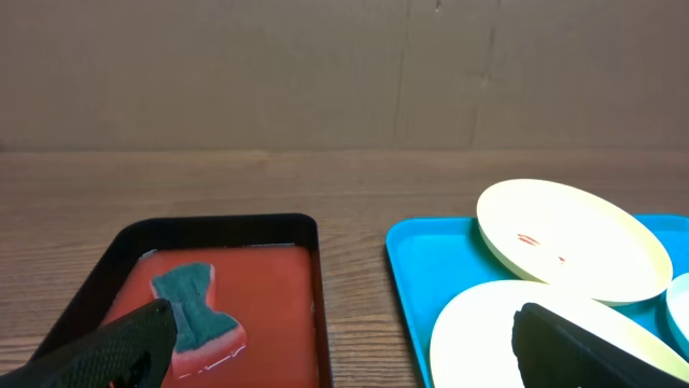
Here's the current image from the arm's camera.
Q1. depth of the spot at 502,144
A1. 656 millimeters

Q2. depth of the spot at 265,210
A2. 445 millimeters

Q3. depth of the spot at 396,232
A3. 388 millimeters

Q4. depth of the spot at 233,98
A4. 571 millimeters

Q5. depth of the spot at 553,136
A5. 657 millimeters

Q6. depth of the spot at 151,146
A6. 597 millimeters

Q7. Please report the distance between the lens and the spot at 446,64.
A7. 575 millimeters

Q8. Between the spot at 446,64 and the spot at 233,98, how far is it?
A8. 355 millimeters

